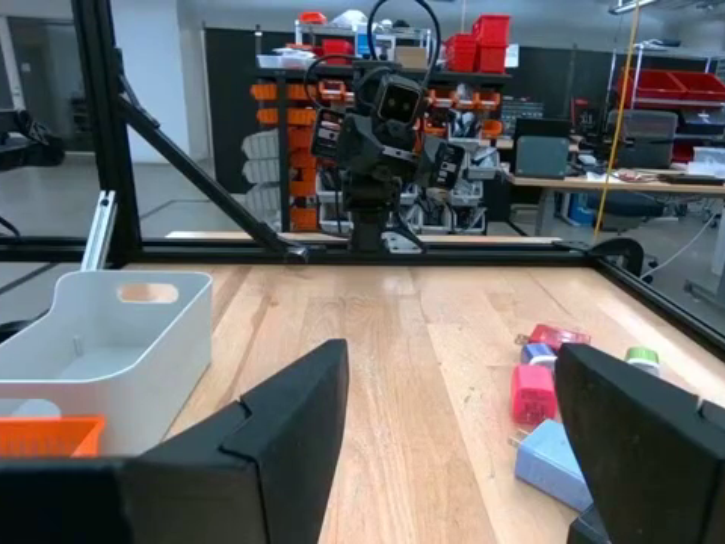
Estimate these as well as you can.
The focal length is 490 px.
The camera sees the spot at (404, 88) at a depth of 57.2 cm.
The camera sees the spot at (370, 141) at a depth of 51.8 cm.
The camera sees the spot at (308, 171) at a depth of 272.0 cm.
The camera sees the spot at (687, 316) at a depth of 54.6 cm.
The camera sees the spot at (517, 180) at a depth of 212.8 cm.
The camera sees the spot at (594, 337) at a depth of 52.9 cm.
